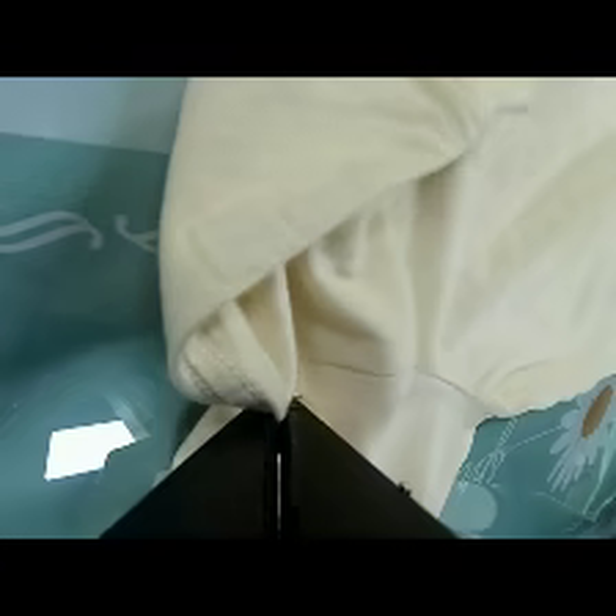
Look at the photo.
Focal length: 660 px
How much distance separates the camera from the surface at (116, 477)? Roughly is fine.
Looks like 18 cm.
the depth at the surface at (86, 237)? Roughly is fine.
Maybe 15 cm.
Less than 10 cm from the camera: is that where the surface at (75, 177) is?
No.
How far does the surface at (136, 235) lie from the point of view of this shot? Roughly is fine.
I'd say 15 cm.
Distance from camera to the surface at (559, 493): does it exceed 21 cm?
Yes.
